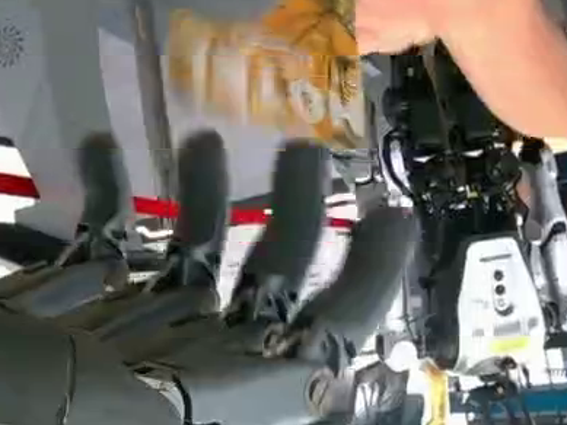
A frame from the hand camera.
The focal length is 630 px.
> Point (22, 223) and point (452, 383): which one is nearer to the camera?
point (22, 223)
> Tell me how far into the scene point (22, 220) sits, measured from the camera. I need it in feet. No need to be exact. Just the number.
4
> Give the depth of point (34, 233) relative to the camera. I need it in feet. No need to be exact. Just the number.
4
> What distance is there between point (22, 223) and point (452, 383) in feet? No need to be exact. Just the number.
4
